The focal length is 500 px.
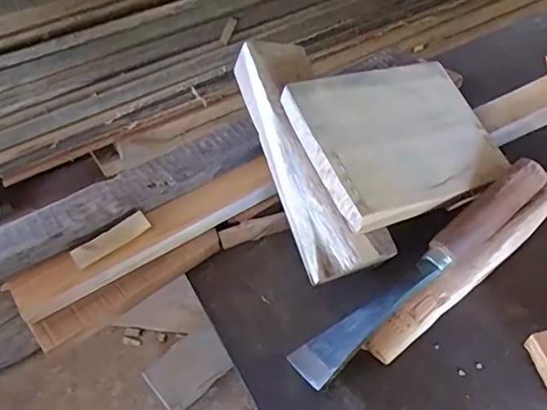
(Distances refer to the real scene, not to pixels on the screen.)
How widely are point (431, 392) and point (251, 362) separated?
136mm

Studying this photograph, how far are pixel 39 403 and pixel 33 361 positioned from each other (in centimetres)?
10.5

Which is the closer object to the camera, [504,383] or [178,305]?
[504,383]

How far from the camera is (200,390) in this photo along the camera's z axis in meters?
1.106

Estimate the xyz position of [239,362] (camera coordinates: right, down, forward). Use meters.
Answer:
(-0.026, 0.124, 0.397)

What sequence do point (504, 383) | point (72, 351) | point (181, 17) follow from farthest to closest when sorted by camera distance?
point (181, 17) → point (72, 351) → point (504, 383)

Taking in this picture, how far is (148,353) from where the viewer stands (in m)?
1.228

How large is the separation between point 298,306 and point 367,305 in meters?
0.061

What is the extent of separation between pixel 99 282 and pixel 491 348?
32.0cm

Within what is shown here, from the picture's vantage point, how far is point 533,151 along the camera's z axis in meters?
0.515

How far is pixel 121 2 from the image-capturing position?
53.48 inches

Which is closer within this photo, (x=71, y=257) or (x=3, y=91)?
(x=71, y=257)

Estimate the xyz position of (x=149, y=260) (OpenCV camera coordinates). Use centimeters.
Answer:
(-10.9, 4.9, 44.3)

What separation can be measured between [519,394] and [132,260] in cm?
31.8

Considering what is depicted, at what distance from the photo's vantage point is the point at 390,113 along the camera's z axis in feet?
1.479

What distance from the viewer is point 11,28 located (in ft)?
4.199

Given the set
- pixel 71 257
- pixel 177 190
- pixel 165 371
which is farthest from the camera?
pixel 165 371

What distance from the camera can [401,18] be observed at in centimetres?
159.5

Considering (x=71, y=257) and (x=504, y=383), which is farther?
(x=71, y=257)

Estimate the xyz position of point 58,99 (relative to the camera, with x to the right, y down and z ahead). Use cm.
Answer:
(-56.7, -27.9, 133.0)

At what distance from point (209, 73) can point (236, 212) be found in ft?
3.288

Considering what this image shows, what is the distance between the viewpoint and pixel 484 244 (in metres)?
0.419

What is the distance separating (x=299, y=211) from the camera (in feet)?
1.395
